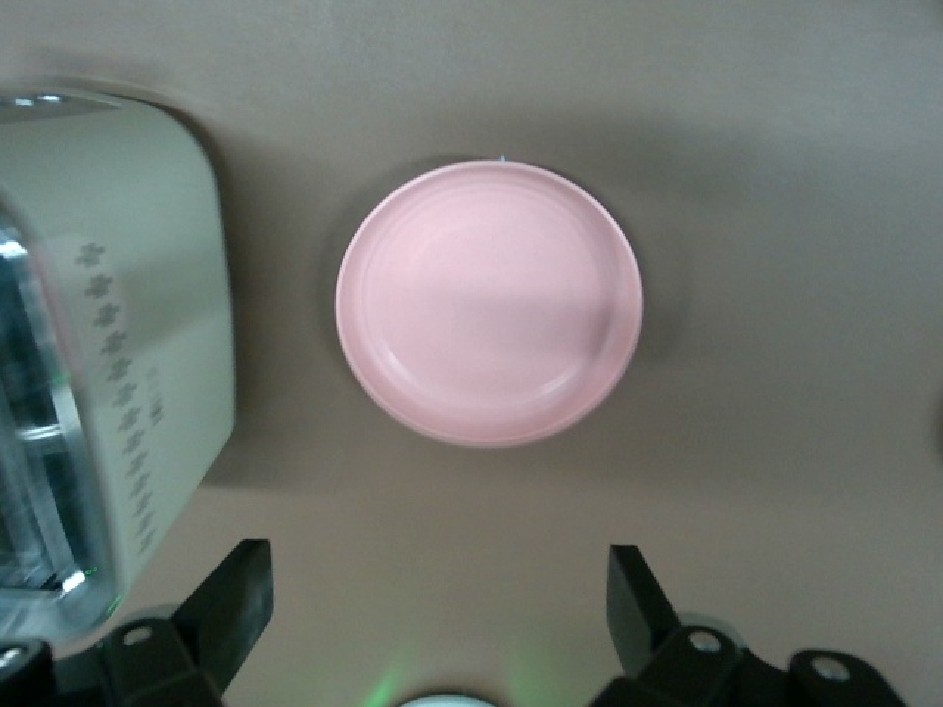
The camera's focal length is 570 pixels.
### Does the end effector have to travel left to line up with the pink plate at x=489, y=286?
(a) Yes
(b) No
(b)

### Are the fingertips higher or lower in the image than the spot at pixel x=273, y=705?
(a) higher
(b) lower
(a)

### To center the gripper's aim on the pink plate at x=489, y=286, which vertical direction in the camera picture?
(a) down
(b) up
(b)

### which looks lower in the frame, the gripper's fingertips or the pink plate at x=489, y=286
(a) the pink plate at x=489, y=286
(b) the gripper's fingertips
(b)

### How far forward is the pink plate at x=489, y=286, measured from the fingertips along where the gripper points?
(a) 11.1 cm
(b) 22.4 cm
(b)

